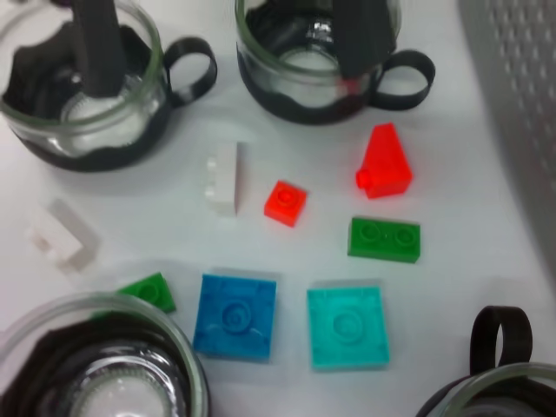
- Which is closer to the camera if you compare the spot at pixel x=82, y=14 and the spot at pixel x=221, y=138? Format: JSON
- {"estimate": "spot at pixel x=82, y=14"}
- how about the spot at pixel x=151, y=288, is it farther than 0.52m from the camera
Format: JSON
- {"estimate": false}
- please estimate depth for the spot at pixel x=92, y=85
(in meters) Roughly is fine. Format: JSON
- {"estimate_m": 0.20}
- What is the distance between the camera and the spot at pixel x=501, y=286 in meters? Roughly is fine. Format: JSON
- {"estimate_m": 0.24}
